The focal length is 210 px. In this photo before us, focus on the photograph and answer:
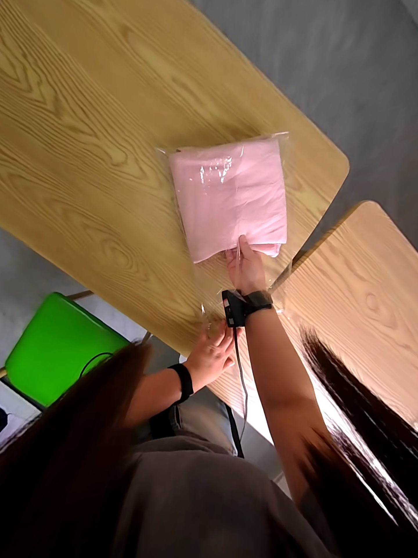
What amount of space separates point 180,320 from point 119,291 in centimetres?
15.2

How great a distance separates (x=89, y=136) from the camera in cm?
43.5

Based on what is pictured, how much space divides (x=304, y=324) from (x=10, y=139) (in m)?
0.746

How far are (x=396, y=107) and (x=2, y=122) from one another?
1.733 meters

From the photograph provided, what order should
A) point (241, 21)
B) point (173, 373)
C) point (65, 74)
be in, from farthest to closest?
point (241, 21) > point (65, 74) > point (173, 373)

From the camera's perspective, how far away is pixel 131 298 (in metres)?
0.482

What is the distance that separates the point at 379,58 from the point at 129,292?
1.721 meters

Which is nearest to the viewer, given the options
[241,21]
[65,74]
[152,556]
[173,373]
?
[152,556]

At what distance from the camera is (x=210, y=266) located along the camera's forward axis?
0.488 metres

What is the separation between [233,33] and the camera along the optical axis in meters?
1.095

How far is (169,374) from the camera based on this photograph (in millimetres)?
363

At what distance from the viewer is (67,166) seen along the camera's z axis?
437mm

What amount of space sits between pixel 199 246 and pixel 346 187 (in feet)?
4.340

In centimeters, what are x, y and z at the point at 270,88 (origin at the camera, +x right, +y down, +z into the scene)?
(13.0, -40.3, 44.7)

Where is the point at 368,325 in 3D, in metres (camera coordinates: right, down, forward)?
(0.398, 0.115, 0.529)

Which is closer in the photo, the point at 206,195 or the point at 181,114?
the point at 206,195

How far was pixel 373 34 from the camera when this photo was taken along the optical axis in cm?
114.1

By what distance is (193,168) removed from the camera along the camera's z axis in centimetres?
39.4

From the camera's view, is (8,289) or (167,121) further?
(8,289)

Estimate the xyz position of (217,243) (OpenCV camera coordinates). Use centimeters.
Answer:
(1.7, -7.1, 42.2)

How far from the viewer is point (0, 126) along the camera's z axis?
419 millimetres

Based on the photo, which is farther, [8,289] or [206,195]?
[8,289]

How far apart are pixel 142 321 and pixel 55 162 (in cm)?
38.1
